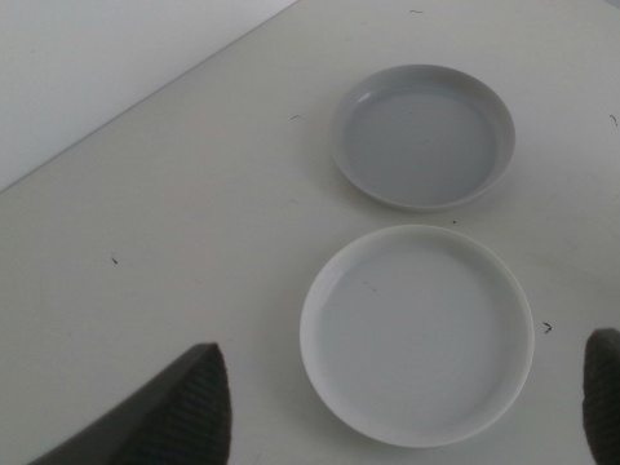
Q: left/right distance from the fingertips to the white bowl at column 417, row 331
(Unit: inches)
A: 0.7 right
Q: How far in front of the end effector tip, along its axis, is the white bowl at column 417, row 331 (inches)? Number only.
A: 12.9
